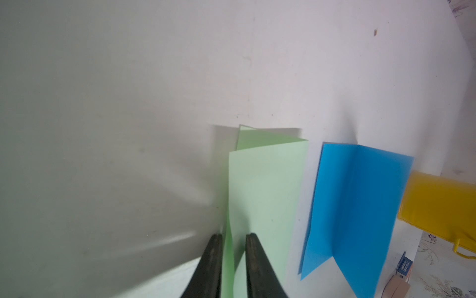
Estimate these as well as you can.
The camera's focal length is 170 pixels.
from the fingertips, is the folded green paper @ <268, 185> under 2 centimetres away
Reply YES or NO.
NO
